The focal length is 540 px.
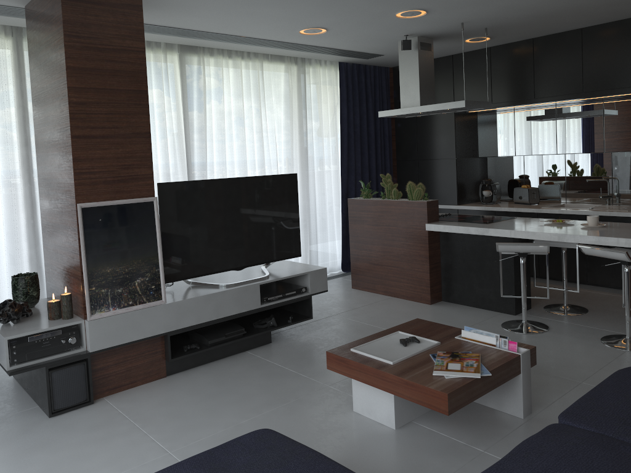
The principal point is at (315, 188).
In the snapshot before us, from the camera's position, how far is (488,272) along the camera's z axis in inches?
187

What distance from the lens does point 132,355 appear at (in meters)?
3.47

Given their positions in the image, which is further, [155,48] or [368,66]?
[368,66]

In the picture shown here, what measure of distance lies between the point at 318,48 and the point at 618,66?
289cm

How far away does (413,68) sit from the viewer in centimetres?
540

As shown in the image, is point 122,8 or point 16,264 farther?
point 16,264

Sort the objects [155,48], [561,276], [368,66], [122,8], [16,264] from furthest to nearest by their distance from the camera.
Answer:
1. [368,66]
2. [561,276]
3. [155,48]
4. [16,264]
5. [122,8]

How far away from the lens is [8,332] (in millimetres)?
3095

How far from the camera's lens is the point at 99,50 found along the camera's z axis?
3.32 meters

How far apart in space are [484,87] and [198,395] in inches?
179

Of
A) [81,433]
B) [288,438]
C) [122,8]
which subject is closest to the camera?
[288,438]

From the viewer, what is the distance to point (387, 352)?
2.92 m

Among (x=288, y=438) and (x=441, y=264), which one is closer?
(x=288, y=438)

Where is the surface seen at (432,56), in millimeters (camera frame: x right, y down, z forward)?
(1184, -1322, 5490)

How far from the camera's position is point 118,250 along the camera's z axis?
11.1ft

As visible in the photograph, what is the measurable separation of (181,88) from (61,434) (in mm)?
3351

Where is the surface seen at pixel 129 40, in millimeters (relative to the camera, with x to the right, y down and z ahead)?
(-1174, -933, 3439)

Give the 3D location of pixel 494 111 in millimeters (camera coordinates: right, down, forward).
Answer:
(2172, -924, 6603)

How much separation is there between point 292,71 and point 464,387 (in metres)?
4.44

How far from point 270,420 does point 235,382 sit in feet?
1.96

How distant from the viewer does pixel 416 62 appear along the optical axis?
536 cm

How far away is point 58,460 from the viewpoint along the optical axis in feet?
8.67

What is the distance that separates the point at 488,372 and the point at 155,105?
387cm
